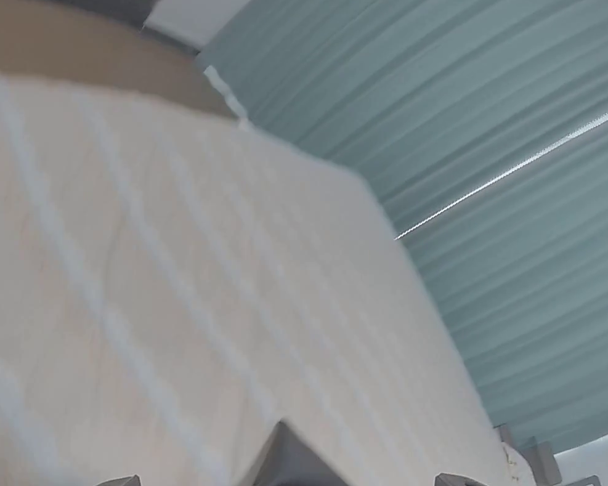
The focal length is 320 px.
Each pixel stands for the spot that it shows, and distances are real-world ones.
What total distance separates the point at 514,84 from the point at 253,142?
4.945 feet

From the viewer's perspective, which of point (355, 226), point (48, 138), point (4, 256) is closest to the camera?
point (4, 256)

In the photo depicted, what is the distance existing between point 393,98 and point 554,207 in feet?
3.132

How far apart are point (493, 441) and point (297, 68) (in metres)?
2.149

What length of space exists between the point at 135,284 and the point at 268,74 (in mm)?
1945

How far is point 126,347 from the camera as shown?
17.0 cm

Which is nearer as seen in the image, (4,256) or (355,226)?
(4,256)

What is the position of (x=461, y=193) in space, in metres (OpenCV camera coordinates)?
(0.780, -0.275, 1.545)

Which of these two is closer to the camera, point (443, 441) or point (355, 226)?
point (443, 441)

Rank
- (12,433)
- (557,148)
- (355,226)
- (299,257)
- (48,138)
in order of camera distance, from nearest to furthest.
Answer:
(12,433) < (48,138) < (299,257) < (355,226) < (557,148)

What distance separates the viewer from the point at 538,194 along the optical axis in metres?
1.396

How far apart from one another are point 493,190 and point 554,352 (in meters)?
0.929

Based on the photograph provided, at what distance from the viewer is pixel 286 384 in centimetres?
27.0

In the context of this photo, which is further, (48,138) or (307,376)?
(307,376)

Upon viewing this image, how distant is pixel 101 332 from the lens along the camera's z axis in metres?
0.164

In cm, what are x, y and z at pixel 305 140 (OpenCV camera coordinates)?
(0.9, -58.0, 183.2)

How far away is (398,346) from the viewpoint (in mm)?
601

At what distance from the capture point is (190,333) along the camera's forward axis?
0.712ft

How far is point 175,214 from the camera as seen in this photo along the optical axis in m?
0.279

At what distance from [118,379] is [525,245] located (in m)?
1.774

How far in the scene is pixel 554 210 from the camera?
137.3 centimetres

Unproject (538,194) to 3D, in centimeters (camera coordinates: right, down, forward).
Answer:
(113.2, -29.1, 139.7)

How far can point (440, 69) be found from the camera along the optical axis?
1.512 metres
